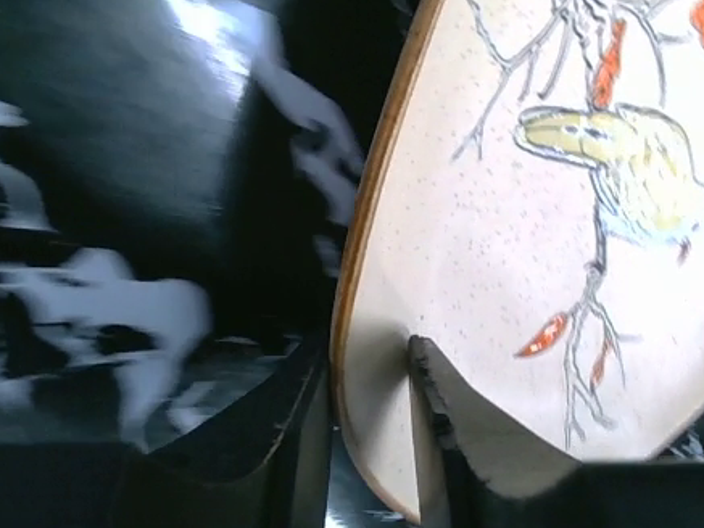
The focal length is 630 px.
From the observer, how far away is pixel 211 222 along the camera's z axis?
0.127m

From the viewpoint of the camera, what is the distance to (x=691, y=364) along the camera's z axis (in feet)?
0.763

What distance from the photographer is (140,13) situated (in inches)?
4.17

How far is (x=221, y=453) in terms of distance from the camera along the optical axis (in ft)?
0.260

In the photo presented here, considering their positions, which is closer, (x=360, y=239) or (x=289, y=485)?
(x=289, y=485)

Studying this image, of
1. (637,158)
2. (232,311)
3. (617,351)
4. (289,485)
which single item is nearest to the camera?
(289,485)

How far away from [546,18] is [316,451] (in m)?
0.110

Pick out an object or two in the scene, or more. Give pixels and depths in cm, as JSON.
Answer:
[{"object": "plate", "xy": [638, 171], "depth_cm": 18.5}]

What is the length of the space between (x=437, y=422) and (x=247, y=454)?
0.098ft

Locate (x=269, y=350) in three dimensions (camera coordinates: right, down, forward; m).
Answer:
(-0.019, 0.020, 0.146)

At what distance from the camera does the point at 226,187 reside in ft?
0.412

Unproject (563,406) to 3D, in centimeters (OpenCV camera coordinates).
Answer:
(7.0, 4.7, 20.3)

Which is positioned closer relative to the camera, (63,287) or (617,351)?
(63,287)

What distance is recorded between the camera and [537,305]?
182 mm

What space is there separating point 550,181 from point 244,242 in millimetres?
85

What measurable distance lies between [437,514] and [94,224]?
7.7 centimetres

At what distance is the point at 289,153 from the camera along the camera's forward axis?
13.0cm

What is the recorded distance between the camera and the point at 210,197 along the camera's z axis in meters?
0.124
